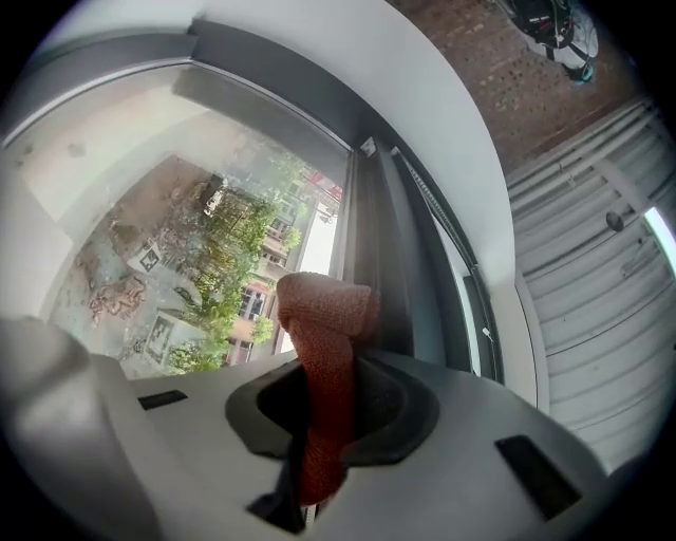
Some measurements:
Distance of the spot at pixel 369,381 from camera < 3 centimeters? No.
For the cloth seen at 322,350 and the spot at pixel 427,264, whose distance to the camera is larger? The spot at pixel 427,264.
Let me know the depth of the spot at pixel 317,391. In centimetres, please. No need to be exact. Around 7 centimeters.
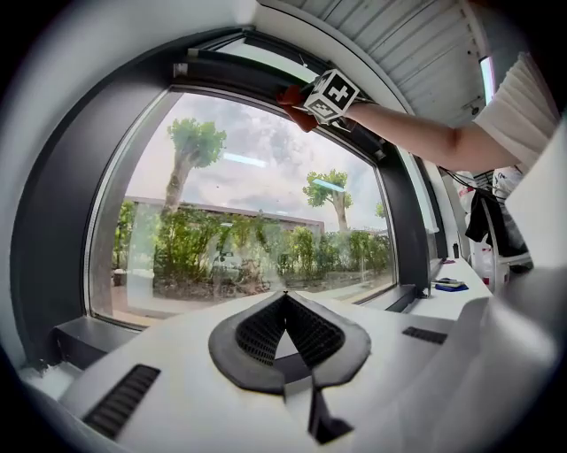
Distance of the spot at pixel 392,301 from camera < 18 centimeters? No.
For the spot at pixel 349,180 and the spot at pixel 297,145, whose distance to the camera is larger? The spot at pixel 349,180.
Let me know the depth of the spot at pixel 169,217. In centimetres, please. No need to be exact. Around 22 centimeters.
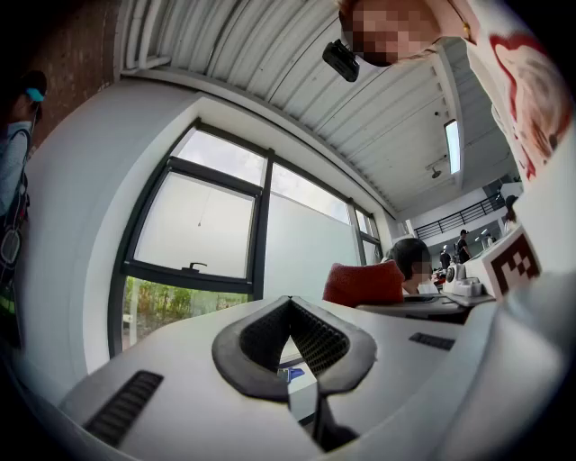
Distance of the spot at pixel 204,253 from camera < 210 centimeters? Yes.
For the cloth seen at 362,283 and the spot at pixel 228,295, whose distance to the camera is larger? The spot at pixel 228,295.
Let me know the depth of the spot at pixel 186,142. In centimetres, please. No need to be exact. Around 106 centimeters.
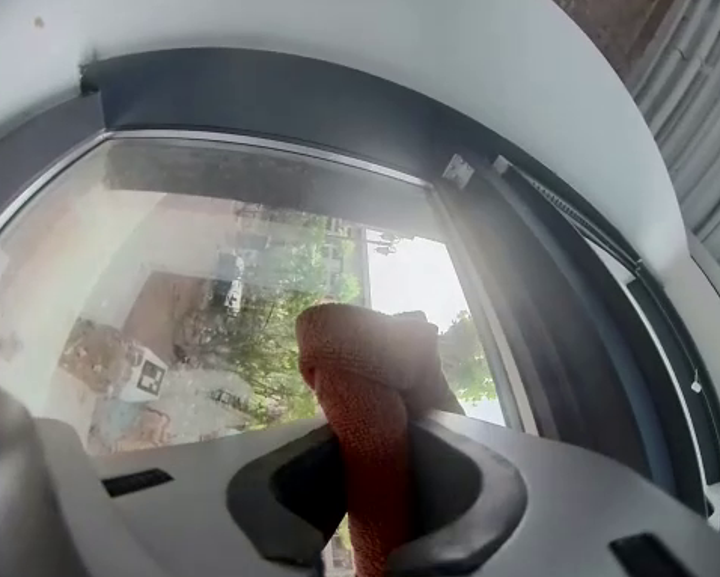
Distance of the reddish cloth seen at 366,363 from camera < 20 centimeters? Yes.
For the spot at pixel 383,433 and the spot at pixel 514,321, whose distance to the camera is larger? The spot at pixel 514,321.
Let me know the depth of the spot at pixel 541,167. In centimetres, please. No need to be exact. Around 34 centimeters.
